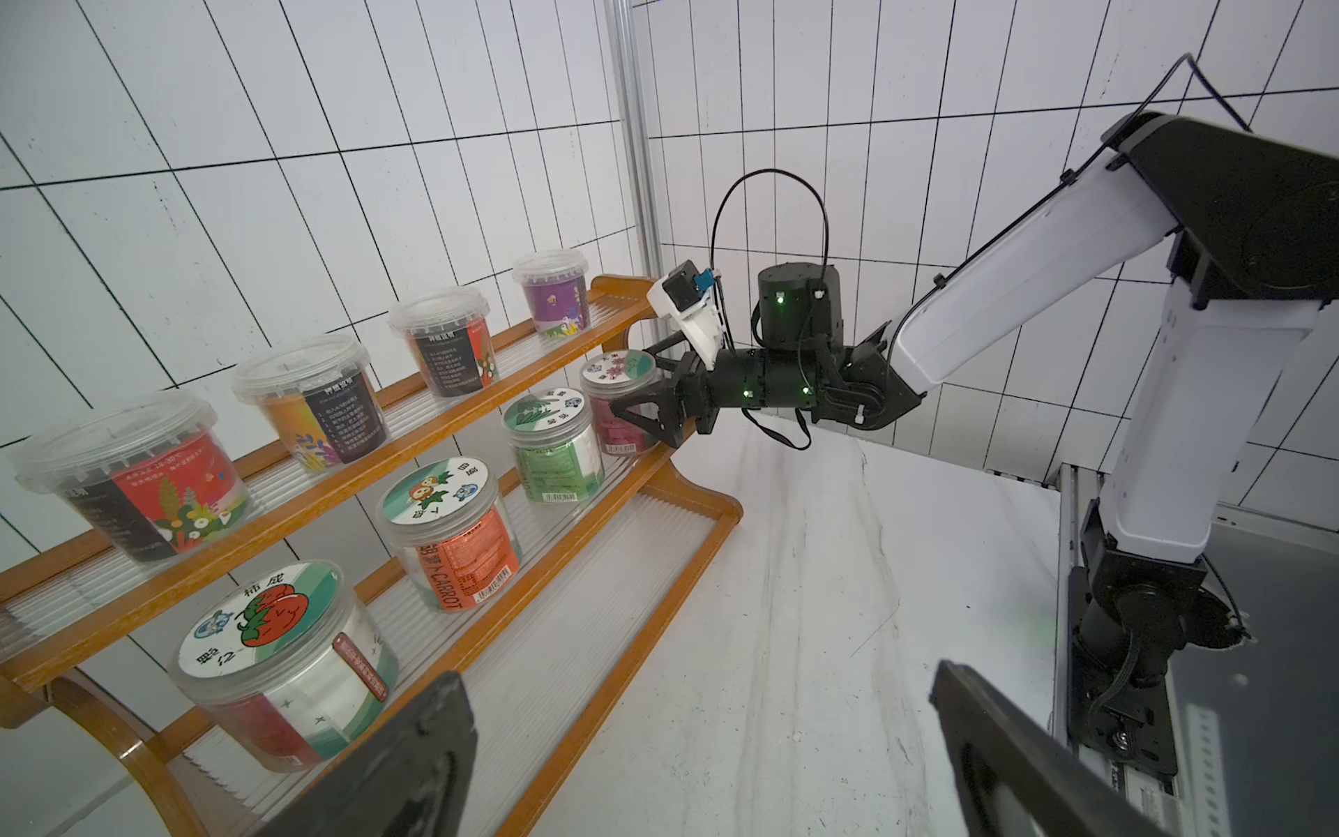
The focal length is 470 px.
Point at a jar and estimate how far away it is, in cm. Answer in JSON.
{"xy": [546, 423], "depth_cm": 40.5}
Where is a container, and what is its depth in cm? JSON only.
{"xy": [286, 664], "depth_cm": 25.7}
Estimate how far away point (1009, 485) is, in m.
0.648
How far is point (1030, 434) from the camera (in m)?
0.685
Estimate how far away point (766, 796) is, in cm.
38.1
